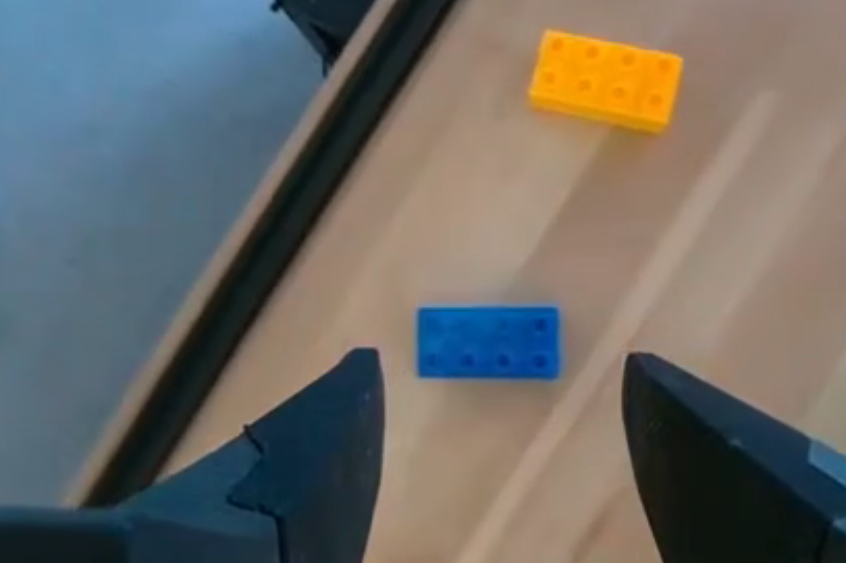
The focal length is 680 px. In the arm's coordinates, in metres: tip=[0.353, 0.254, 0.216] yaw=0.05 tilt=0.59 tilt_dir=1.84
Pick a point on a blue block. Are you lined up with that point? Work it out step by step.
Blue block: pixel (485, 343)
Going straight down, the gripper lands at: (534, 412)
Error right in the image ≈ -0.021 m
Error up in the image ≈ 0.030 m
Image right, in the arm's axes = (cos(yaw), sin(yaw)) = (cos(0.05), sin(0.05)) = (0.999, 0.050)
Image up, in the arm's axes = (-sin(yaw), cos(yaw)) = (-0.050, 0.999)
Move = error right × image right + error up × image up = -0.021 × (0.999, 0.050) + 0.030 × (-0.050, 0.999) = (-0.022, 0.029) m
New position = tip + move = (0.353, 0.254) + (-0.022, 0.029) = (0.331, 0.283) m
Length of the move = √((-0.022)² + 0.029²) = 0.036 m
Lined up (within 0.02 m)? 0.036 ≥ 0.02, so no
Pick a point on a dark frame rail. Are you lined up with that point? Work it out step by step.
Dark frame rail: pixel (329, 158)
Going straight down, the gripper lands at: (534, 412)
Error right in the image ≈ -0.095 m
Error up in the image ≈ 0.122 m
Image right, in the arm's axes = (cos(yaw), sin(yaw)) = (cos(0.05), sin(0.05)) = (0.999, 0.050)
Image up, in the arm's axes = (-sin(yaw), cos(yaw)) = (-0.050, 0.999)
Move = error right × image right + error up × image up = -0.095 × (0.999, 0.050) + 0.122 × (-0.050, 0.999) = (-0.101, 0.117) m
New position = tip + move = (0.353, 0.254) + (-0.101, 0.117) = (0.252, 0.371) m
Length of the move = √((-0.101)² + 0.117²) = 0.155 m
Lined up (within 0.02 m)? 0.155 ≥ 0.02, so no
